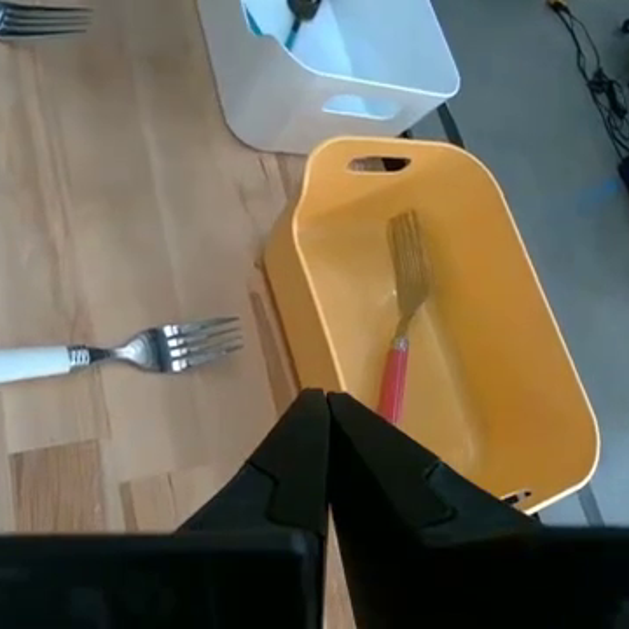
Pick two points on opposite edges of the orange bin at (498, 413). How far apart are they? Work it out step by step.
Actual span ≈ 15.2 cm
Edges: (299, 380), (537, 282)
Apparent span = √((537 − 299)² + (380 − 282)²) = 257 px
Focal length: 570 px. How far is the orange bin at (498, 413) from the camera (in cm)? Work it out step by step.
Distance = focal length × actual span / apparent span = 570 × 15.2 / 257 = 33.7 cm
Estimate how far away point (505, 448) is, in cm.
34.6
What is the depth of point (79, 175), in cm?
30.3
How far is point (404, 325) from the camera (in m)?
0.361
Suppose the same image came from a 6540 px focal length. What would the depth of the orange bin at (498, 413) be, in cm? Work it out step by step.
Distance = focal length × actual span / apparent span = 6540 × 15.2 / 257 = 386.8 cm
